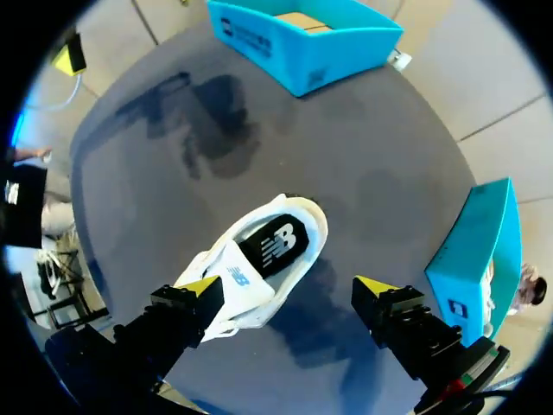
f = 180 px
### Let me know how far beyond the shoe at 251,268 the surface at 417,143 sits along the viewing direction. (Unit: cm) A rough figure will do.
Estimated 14 cm.

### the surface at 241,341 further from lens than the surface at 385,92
No

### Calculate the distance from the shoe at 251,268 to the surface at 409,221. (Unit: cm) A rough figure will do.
My estimate is 28 cm.

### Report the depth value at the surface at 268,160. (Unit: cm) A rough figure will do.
Roughly 27 cm from the viewpoint.

